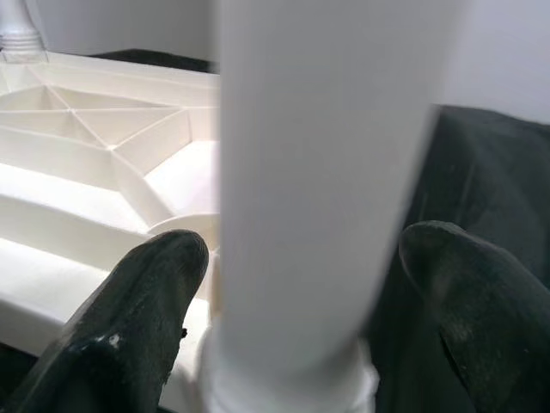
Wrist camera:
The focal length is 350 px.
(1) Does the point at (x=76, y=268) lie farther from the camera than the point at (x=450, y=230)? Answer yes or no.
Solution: Yes.
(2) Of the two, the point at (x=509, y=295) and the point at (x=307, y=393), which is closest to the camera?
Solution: The point at (x=509, y=295).
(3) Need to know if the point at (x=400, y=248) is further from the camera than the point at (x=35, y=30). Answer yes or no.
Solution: No.
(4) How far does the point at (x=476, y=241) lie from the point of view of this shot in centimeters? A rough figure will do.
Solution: 8 cm.
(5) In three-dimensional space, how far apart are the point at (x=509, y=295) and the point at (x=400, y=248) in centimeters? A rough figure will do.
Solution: 3 cm.
